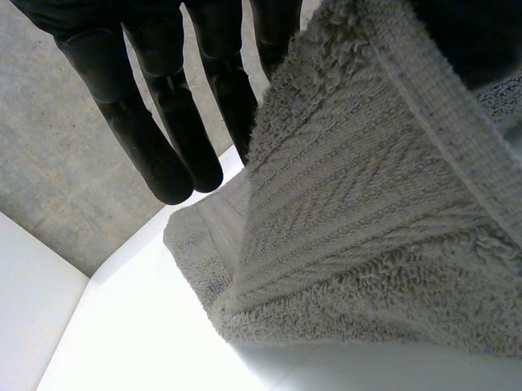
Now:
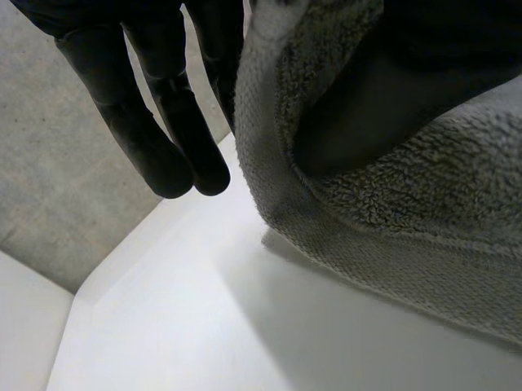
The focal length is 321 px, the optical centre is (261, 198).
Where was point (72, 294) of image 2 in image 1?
[88, 277]
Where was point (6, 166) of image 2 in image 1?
[41, 164]
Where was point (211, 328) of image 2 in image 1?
[168, 308]
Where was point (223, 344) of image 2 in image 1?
[171, 320]
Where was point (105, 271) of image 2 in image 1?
[116, 260]
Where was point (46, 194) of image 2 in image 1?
[72, 189]
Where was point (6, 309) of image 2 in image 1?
[31, 284]
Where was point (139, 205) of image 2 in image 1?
[151, 204]
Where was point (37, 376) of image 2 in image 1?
[49, 341]
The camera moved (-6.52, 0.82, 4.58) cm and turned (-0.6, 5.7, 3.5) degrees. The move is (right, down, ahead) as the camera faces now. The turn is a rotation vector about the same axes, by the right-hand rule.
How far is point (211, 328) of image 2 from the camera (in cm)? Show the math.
In image 1: (168, 308)
Lens distortion: small
Corrected for the turn = (168, 308) rotated by (0.6, -5.7, -3.5) degrees = (140, 315)
Disparity in x = 140 - 211 = -71 px
Pixels from centre = 140 - 261 = -121 px
Depth = (focal length · move right - pixels from centre · move ahead) / disparity = (321 · (-6.52) - (-121) · 4.58) / (-71) = (-2092.92 - (-554.18)) / (-71) = -1538.74 / (-71) = 21.7 cm
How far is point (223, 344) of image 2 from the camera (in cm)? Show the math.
In image 1: (171, 320)
Lens distortion: small
Corrected for the turn = (171, 320) rotated by (0.6, -5.7, -3.5) degrees = (144, 326)
Disparity in x = 144 - 223 = -79 px
Pixels from centre = 144 - 261 = -117 px
Depth = (focal length · move right - pixels from centre · move ahead) / disparity = (321 · (-6.52) - (-117) · 4.58) / (-79) = (-2092.92 - (-535.86)) / (-79) = -1557.06 / (-79) = 19.7 cm
